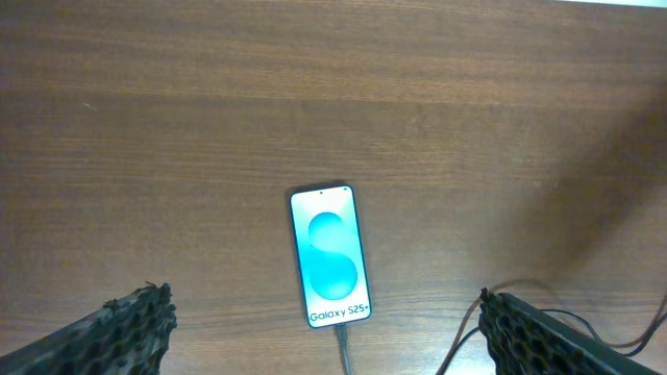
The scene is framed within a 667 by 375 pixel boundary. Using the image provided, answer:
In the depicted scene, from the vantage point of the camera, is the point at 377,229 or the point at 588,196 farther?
the point at 588,196

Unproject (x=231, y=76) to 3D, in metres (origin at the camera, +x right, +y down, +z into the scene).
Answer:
(-0.120, -0.131, 0.397)

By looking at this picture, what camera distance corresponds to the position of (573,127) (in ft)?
1.47

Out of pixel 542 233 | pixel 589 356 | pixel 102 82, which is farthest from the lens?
pixel 542 233

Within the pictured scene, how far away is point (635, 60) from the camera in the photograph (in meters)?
0.47

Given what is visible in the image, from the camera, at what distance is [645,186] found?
0.46 m

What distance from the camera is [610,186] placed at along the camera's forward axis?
1.479 feet

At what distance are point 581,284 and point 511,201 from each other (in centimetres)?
14.6

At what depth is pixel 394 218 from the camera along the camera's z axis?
412mm

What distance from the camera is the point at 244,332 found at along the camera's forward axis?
1.261 ft

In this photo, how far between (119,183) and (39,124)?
107 millimetres

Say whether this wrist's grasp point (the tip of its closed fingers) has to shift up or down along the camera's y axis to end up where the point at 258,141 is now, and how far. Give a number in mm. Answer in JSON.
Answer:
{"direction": "up", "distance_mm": 89}

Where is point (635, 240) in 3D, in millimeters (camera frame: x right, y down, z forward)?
(406, 70, 451)

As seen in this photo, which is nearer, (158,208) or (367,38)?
(158,208)

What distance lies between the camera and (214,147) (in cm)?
39.1

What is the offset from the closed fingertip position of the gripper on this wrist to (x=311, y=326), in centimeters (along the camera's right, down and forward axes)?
(-2.6, 12.6, 29.5)

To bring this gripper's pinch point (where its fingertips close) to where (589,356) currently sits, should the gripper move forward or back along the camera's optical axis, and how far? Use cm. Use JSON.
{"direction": "back", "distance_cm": 3.2}

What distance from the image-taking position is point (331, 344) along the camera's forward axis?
396mm

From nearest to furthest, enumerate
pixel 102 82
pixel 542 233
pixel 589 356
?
pixel 589 356
pixel 102 82
pixel 542 233

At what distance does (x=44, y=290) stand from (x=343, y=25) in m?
0.45

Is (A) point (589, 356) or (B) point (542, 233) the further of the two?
(B) point (542, 233)

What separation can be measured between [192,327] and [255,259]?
102mm

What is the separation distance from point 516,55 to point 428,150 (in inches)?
7.02

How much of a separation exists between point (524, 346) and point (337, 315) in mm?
333

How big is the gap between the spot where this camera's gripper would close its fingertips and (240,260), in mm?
315

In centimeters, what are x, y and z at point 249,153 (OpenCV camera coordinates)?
(-9.8, -4.0, 39.5)

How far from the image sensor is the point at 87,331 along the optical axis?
0.228 feet
